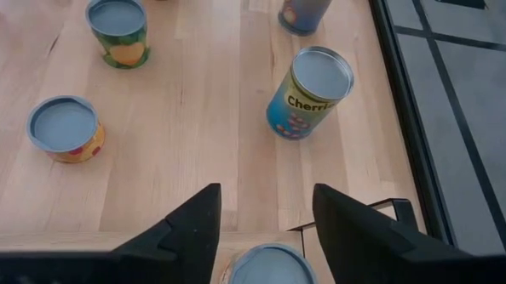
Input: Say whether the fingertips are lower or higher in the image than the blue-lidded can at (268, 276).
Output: higher
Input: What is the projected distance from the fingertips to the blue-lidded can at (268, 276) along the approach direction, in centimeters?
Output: 5.4 centimeters
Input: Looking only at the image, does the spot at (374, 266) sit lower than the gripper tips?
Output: yes
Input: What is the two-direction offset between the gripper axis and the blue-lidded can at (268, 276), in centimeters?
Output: right 0.8 centimeters, then down 9.3 centimeters
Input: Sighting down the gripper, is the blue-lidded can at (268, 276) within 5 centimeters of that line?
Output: no
